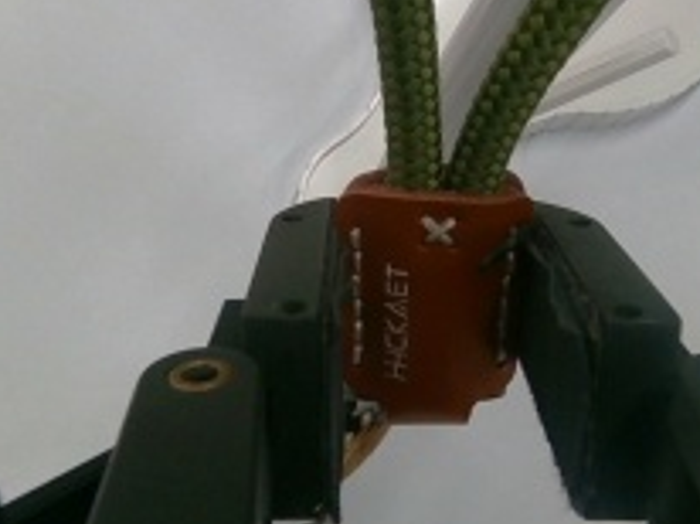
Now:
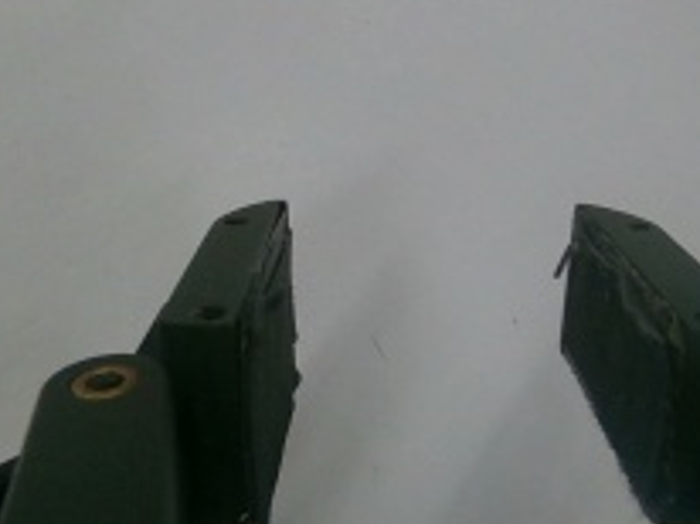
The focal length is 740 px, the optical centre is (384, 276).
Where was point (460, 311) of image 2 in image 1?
out of view
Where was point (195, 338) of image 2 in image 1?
on the gripper
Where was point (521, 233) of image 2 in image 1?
out of view
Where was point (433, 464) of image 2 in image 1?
out of view
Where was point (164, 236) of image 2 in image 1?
out of view
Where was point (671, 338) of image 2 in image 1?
on the gripper
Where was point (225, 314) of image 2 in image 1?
on the gripper
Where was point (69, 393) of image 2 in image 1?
on the gripper
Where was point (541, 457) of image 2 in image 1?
out of view
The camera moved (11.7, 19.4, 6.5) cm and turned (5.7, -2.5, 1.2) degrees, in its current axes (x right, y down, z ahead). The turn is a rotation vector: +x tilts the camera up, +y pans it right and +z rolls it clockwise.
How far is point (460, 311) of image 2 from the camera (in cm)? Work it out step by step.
In image 1: out of view, so can't triangulate
Estimated depth ≈ 15.9 cm
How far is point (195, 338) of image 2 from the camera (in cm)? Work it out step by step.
In image 1: it moves with the camera, so can't triangulate
Estimated depth ≈ 7.9 cm
